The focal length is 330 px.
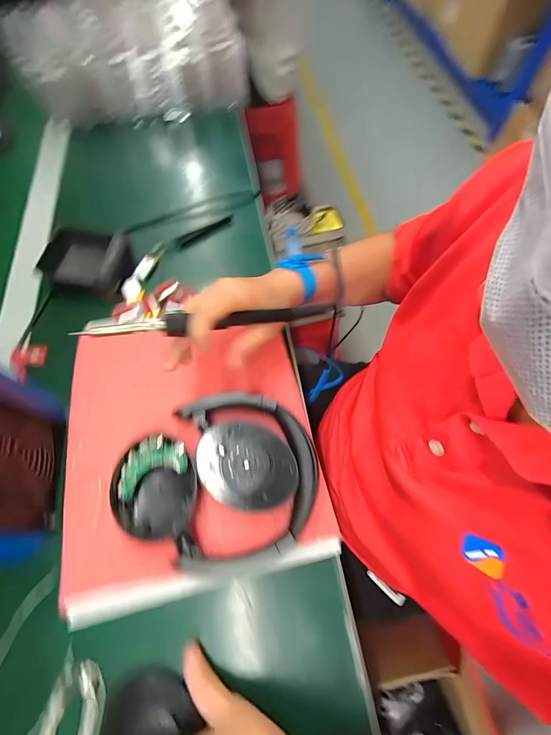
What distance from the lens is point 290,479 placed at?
0.940 ft

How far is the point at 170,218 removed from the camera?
1.581ft

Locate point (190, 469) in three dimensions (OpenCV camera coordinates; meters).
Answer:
(-0.077, 0.092, 0.298)

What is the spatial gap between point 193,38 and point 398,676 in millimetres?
1148

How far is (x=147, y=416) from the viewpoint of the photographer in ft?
1.133

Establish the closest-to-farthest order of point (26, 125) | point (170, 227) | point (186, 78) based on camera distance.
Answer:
point (170, 227) → point (186, 78) → point (26, 125)

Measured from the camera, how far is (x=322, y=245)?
0.675 m

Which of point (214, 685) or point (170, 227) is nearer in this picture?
point (214, 685)

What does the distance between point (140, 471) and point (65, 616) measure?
119mm

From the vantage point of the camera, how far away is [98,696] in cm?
24.0

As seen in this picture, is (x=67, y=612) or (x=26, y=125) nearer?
(x=67, y=612)

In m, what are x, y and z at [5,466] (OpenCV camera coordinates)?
(-0.213, 0.078, 0.261)

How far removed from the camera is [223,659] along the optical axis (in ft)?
0.864

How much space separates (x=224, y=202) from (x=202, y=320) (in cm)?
30.4

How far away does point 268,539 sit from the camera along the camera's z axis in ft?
0.911

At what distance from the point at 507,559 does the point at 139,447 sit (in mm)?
290

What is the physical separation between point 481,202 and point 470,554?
0.836 feet

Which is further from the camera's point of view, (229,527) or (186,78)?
(186,78)

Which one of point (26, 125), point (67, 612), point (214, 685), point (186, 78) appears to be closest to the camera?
point (214, 685)

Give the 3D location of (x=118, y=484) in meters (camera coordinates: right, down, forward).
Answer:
(-0.137, 0.103, 0.289)

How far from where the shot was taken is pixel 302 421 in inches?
13.76

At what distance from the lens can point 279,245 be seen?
2.137ft

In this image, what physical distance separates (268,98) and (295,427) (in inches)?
50.86
